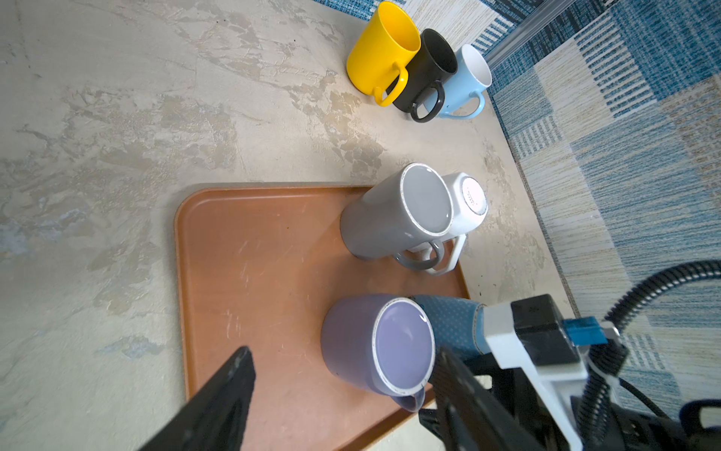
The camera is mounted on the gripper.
Give the distance from the end effector fingertips to the yellow mug seen at [389, 41]. Use millimeters. Right now, the yellow mug seen at [389, 41] is 380 mm from the gripper tips.
Give the distance from the end effector fingertips to the grey mug seen at [401, 215]. Use millimeters. Right now, the grey mug seen at [401, 215] is 163 mm from the gripper tips.
Give the distance from the end effector fingertips to the orange tray seen at [266, 264]. Use millimeters. Right now, the orange tray seen at [266, 264] is 195 mm from the gripper tips.
Give the distance from the end effector fingertips to the purple mug seen at [376, 334]. Use millimeters. Right now, the purple mug seen at [376, 334] is 129 mm from the gripper tips.
Give the distance from the end effector fingertips to the white mug seen at [469, 201]. Use millimeters. Right now, the white mug seen at [469, 201] is 263 mm from the gripper tips.
